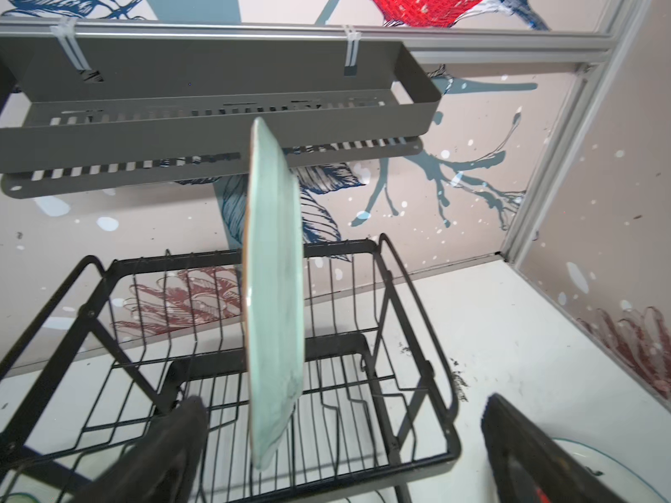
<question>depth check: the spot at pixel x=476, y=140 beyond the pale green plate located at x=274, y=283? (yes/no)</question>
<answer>Yes.</answer>
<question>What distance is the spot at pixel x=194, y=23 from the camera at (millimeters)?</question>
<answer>In camera coordinates, the spot at pixel x=194, y=23 has a depth of 294 mm.</answer>
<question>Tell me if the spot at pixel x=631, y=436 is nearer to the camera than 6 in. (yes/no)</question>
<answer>No.</answer>
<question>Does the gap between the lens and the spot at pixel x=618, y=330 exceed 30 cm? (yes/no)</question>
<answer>Yes.</answer>
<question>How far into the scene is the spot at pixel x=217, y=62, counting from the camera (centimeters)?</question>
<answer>The spot at pixel x=217, y=62 has a depth from the camera of 30.5 cm.</answer>
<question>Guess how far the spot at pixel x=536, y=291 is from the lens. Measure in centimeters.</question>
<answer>Measured from the camera, the spot at pixel x=536, y=291 is 60.0 cm away.</answer>
